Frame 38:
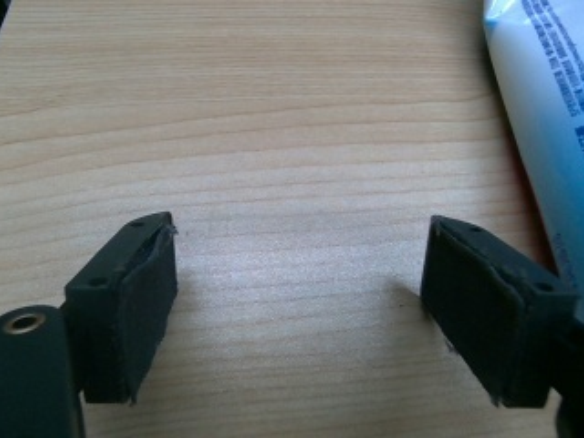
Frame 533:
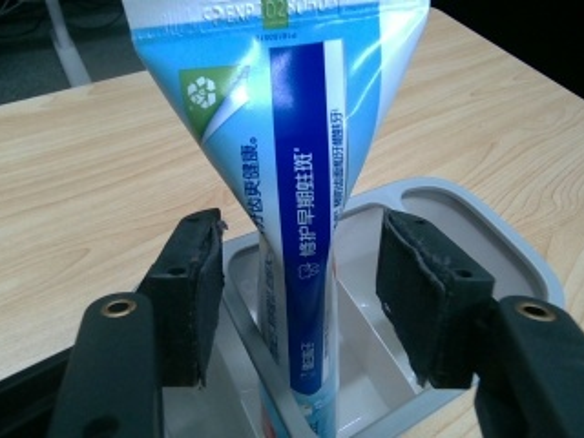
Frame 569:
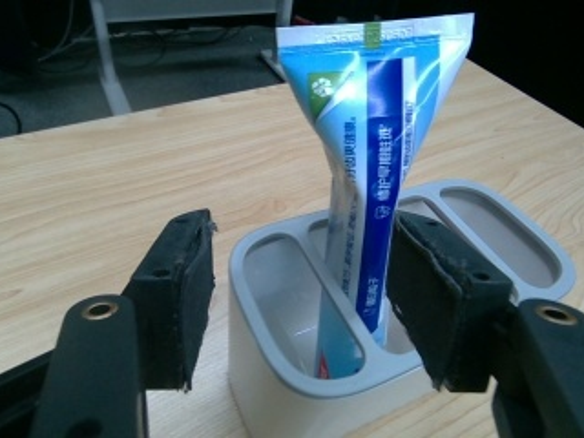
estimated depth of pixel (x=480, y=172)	418 mm.
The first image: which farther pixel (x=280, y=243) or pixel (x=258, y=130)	Pixel (x=258, y=130).
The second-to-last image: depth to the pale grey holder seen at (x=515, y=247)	159 mm.
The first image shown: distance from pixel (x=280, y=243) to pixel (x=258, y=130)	43 mm.
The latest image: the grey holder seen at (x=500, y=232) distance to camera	210 mm.
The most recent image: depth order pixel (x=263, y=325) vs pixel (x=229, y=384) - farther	Pixel (x=229, y=384).
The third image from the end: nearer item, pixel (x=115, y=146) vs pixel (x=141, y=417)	Pixel (x=141, y=417).
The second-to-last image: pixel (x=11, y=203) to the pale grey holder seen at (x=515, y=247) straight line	299 mm.
